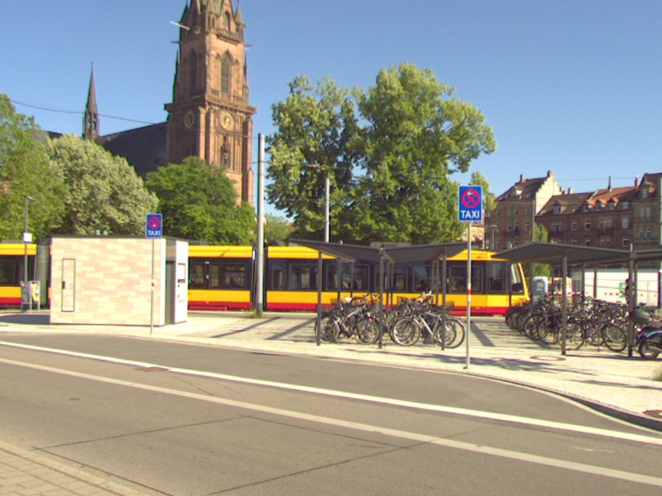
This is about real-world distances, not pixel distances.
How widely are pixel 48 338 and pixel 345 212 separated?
4371 cm

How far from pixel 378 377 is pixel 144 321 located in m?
12.7

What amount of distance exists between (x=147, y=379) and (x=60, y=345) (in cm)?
659

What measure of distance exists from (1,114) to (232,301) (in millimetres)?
43673

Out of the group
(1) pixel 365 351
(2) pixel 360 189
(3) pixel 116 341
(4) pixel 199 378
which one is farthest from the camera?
(2) pixel 360 189

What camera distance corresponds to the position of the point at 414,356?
15.2m

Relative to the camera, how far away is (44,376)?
11.0 m

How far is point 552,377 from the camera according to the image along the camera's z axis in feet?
38.2

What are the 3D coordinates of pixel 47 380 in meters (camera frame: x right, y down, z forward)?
(-4.37, 1.98, 10.68)

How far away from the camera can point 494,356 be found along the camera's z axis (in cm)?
1567

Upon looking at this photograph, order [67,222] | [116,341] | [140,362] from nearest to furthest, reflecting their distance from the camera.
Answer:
[140,362]
[116,341]
[67,222]

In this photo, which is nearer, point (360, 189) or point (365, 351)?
point (365, 351)

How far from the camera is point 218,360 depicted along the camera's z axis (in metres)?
13.7

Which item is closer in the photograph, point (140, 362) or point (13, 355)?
point (140, 362)

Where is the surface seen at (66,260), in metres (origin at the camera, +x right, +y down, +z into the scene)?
(-8.55, 0.39, 22.45)

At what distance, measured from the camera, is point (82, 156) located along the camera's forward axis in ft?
238

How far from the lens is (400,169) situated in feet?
192

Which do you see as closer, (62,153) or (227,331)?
(227,331)

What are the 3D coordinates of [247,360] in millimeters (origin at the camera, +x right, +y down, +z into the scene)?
(-1639, 2155, 13685)

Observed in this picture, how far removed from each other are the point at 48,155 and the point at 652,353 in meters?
71.2

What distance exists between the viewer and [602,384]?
36.0 feet

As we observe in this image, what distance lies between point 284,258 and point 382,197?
1255 inches

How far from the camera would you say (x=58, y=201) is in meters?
66.1
